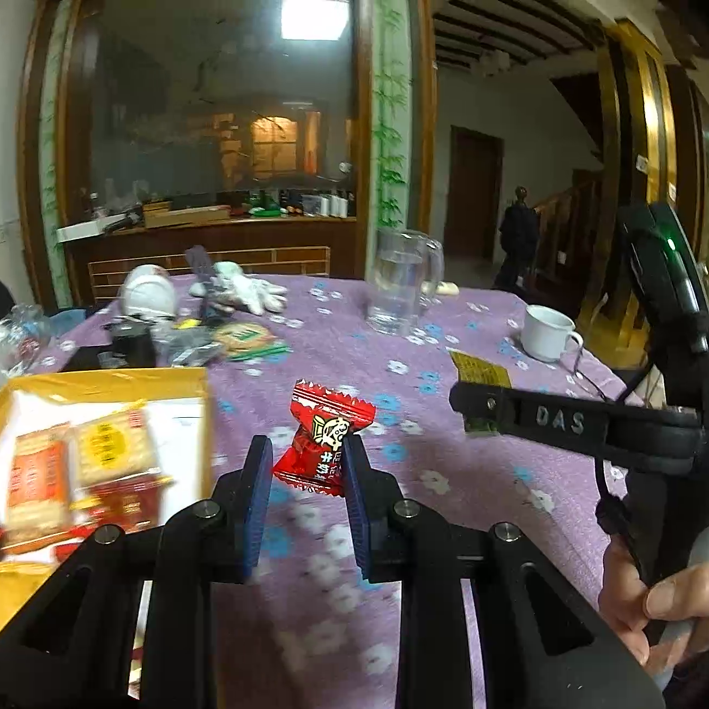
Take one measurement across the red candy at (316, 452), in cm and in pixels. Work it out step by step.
True span ≈ 3.8 cm
Edges: (303, 489), (338, 392)
Apparent span = √((338 − 303)² + (489 − 392)²) = 103 px
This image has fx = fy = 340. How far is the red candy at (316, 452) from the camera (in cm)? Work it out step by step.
Depth = focal length × true span / apparent span = 340 × 3.8 / 103 = 12.5 cm
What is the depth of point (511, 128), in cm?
343.0
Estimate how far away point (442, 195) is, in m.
4.096
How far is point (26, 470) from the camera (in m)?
0.191
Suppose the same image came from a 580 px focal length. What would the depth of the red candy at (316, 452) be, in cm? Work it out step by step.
Depth = focal length × true span / apparent span = 580 × 3.8 / 103 = 21.4 cm
